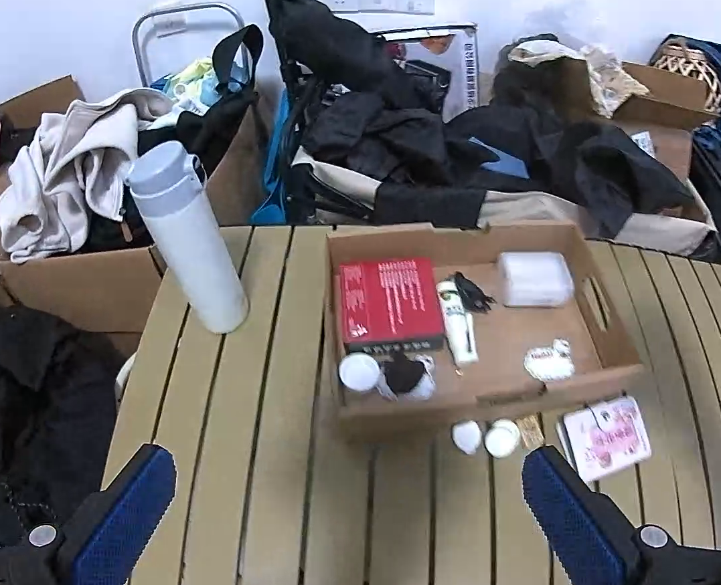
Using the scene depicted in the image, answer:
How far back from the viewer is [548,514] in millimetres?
84

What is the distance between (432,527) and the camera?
33.0 cm

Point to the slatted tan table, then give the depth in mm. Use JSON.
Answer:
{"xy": [249, 506], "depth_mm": 344}

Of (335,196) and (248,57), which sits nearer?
(335,196)

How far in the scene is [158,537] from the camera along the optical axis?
1.042ft

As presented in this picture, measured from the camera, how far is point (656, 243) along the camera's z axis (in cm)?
56.2

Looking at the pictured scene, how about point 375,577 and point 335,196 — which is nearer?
point 375,577

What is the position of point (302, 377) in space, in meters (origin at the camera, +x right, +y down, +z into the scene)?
(-0.062, 0.089, 0.427)

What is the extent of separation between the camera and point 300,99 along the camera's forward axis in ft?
2.146

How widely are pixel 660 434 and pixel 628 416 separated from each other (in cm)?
6.4

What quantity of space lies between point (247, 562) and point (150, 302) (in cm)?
45.5

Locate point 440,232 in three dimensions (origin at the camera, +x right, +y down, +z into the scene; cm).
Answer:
(9.3, -7.1, 47.5)

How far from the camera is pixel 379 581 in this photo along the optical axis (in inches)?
11.78

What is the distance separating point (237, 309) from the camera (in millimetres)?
453

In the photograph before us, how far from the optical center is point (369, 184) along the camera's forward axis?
62.7 centimetres

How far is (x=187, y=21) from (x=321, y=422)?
0.945m

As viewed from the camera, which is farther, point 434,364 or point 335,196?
point 335,196

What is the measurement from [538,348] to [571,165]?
0.296m
